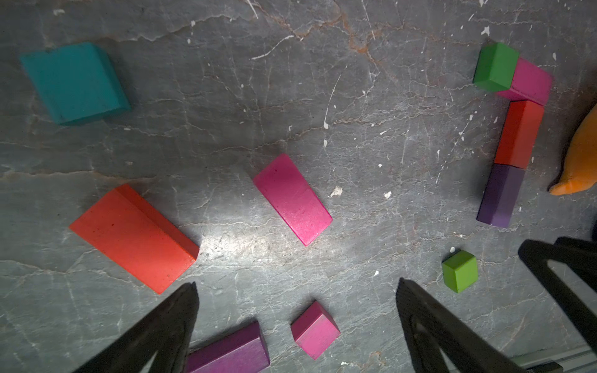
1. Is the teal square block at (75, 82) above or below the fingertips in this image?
above
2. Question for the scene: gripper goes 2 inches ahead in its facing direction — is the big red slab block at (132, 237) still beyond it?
no
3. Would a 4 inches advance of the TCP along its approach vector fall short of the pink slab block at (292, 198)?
no
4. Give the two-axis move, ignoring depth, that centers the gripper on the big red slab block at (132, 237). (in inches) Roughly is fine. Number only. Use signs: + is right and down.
[-4, 0]
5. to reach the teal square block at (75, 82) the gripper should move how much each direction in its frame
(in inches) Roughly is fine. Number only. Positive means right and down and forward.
[-4, -3, 2]
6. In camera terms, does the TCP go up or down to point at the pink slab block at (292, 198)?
up
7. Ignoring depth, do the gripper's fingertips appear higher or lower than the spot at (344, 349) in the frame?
higher
